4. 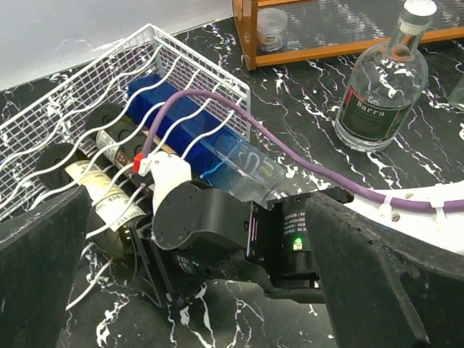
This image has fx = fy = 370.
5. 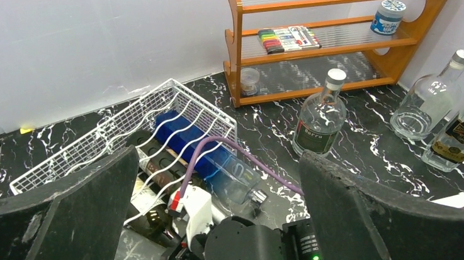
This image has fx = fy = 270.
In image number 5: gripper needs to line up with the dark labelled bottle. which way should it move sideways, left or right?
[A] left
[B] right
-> A
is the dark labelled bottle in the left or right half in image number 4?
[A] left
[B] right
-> B
